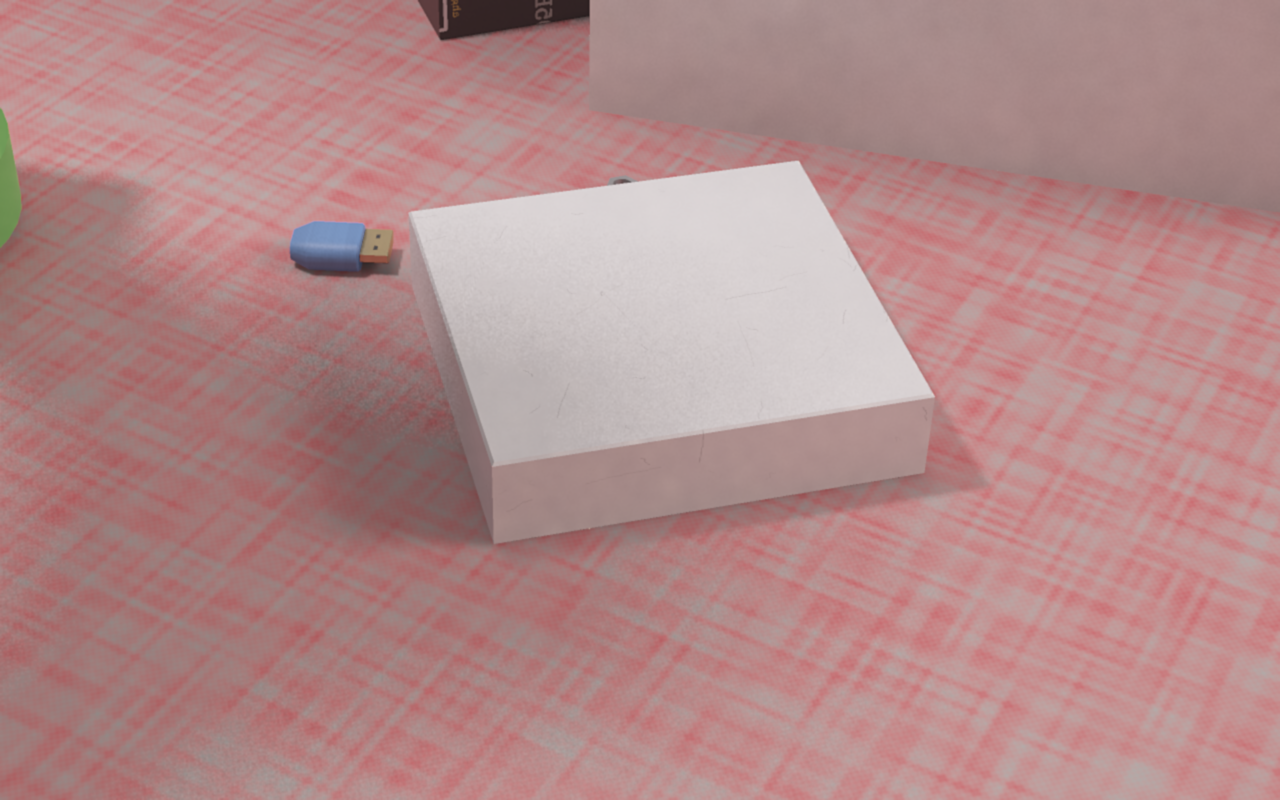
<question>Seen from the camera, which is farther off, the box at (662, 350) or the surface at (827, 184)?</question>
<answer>surface at (827, 184)</answer>
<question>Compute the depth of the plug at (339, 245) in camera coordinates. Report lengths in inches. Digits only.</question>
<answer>27.5</answer>
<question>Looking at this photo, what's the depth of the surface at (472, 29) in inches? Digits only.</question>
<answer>32.1</answer>
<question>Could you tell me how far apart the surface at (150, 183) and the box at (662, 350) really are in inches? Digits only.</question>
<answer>8.2</answer>
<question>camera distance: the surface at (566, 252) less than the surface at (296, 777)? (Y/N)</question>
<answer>N</answer>
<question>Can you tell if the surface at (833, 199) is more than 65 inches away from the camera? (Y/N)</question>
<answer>N</answer>
